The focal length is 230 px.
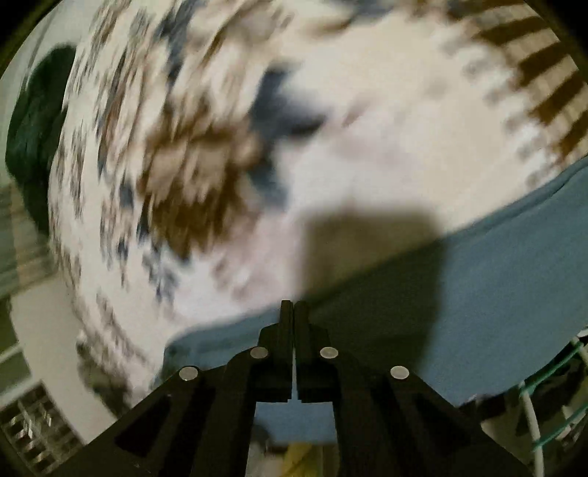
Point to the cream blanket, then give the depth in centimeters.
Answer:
(386, 128), 11.3 centimeters

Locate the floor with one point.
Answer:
[48,330]

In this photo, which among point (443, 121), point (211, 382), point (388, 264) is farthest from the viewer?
point (388, 264)

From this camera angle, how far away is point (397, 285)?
0.473 ft

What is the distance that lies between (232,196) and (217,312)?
0.119 metres

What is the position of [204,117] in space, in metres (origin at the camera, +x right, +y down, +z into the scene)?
(-0.075, -0.105, 0.152)

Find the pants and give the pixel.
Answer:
[496, 316]

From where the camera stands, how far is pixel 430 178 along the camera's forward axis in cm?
11.3

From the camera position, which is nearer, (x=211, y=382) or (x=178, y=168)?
(x=211, y=382)

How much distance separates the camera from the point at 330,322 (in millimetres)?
163

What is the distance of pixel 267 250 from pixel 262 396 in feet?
0.368

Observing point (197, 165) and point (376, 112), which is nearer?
point (376, 112)

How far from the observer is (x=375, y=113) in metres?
0.112

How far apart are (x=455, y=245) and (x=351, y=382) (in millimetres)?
118

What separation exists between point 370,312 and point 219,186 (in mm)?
150

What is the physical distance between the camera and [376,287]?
149mm

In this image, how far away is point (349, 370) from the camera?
0.066m

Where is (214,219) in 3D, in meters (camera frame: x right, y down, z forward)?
(-0.067, -0.021, 0.176)

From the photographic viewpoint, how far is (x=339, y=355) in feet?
0.245

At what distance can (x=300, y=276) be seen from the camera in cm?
16.4
